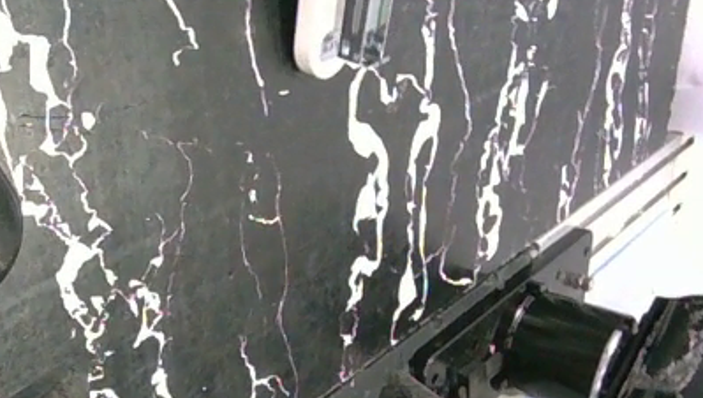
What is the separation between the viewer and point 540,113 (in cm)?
43.5

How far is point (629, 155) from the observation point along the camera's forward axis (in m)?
0.57

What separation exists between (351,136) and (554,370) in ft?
0.67

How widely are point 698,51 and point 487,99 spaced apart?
322mm

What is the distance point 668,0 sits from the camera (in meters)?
0.56

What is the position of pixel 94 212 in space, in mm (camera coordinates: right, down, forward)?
(-73, 3, 210)

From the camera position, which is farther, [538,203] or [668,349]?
[538,203]

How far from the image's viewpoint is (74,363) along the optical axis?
0.700 ft

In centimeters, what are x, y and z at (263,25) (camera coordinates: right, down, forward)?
(-2.9, -5.5, 25.1)

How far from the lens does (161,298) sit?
0.24 meters

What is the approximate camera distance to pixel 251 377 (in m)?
0.28

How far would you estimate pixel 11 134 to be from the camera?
7.28 inches

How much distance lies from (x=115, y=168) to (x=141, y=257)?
0.099 feet

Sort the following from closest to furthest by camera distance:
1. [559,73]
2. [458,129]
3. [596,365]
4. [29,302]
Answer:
[29,302]
[458,129]
[596,365]
[559,73]

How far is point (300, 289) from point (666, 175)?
1.429ft

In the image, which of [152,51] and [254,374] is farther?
[254,374]

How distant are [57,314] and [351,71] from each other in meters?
0.14

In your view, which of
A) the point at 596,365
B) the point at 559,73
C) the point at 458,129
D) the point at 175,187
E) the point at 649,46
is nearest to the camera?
the point at 175,187

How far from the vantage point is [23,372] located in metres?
0.20

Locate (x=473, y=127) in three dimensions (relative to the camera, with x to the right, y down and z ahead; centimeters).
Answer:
(5.6, -3.2, 37.9)

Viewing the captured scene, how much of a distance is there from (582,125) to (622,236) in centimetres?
14.2

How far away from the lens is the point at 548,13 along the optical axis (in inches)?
16.37

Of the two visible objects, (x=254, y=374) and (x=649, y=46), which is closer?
(x=254, y=374)
